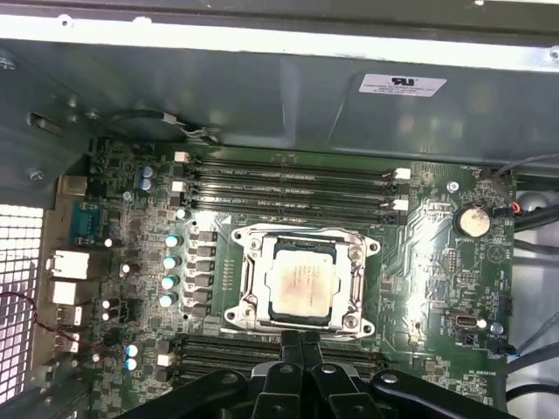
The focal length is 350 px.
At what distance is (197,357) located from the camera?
0.237 m

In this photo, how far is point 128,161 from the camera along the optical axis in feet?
0.820

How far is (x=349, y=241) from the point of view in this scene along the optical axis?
0.237 meters

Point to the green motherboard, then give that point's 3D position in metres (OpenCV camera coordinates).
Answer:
(418, 287), at (0.097, 0.051, 0.237)

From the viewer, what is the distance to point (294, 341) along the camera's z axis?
146 millimetres

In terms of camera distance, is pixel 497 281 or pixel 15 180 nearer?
pixel 15 180

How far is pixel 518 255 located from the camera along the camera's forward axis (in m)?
0.250

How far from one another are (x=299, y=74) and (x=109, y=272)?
19.5cm

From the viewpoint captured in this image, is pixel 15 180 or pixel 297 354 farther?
pixel 15 180

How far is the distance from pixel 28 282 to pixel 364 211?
216mm

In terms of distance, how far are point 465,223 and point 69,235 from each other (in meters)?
0.269

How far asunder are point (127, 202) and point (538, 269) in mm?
301

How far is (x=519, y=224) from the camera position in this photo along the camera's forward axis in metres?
0.247

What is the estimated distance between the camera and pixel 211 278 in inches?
9.51

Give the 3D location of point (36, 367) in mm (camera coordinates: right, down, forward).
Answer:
(-151, 96, 214)

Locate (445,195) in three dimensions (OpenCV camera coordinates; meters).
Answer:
(0.117, -0.012, 0.240)

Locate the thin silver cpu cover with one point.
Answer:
(302, 238)

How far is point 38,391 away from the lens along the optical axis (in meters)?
0.216

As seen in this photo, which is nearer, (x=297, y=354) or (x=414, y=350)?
(x=297, y=354)
